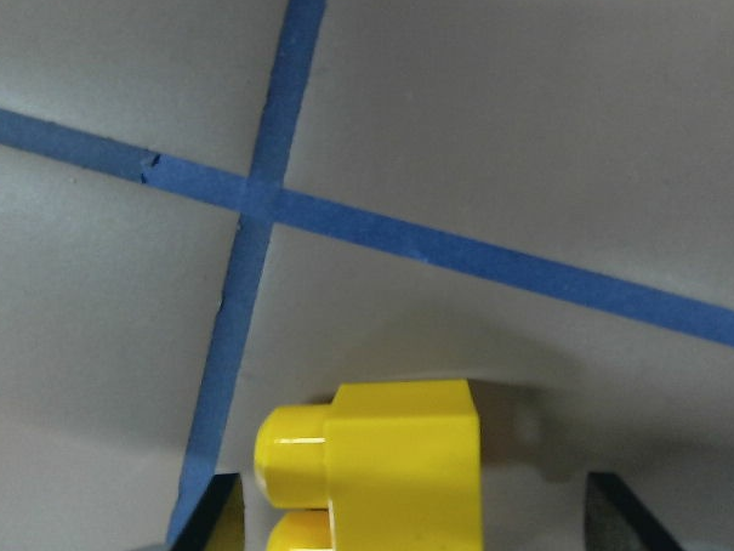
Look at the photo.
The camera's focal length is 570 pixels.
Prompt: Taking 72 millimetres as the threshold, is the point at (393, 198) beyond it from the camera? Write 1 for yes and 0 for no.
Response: 1

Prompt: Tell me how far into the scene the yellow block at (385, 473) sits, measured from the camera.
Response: ~140 millimetres

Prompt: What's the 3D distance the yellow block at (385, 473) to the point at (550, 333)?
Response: ~64 millimetres

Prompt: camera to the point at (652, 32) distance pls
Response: ~148 millimetres

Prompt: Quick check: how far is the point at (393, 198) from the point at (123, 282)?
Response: ~84 millimetres

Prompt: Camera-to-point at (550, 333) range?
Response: ~165 millimetres

